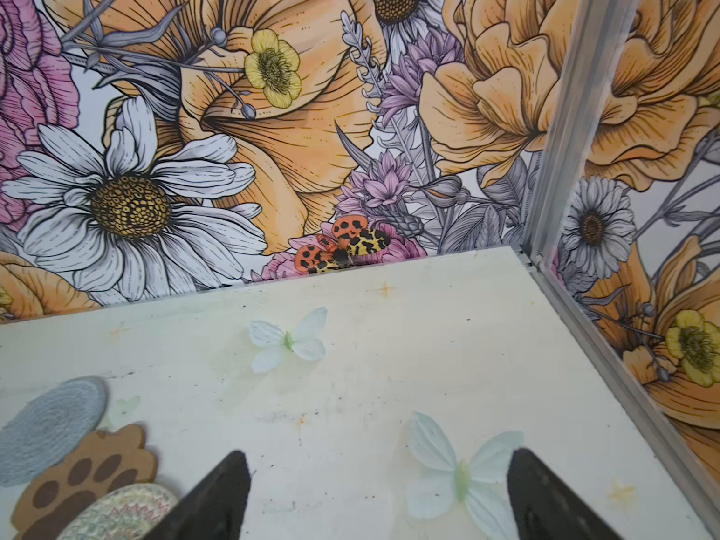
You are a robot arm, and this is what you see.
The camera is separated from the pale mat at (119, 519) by 268 mm.
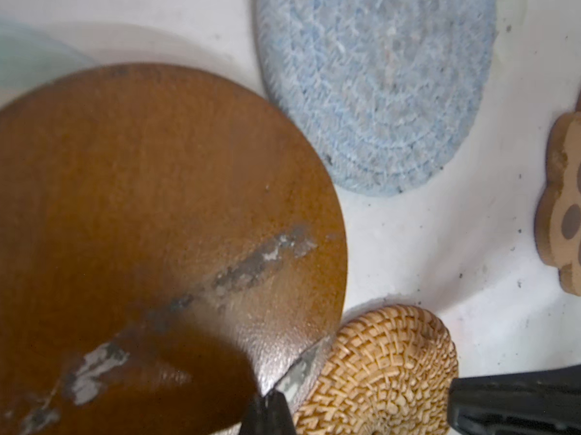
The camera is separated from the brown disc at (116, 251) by 73 mm.
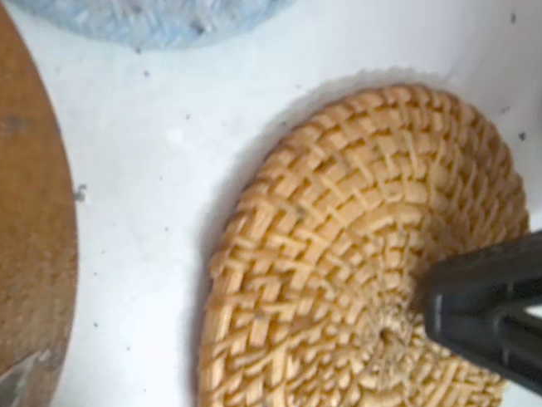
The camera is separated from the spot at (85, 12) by 85 mm.
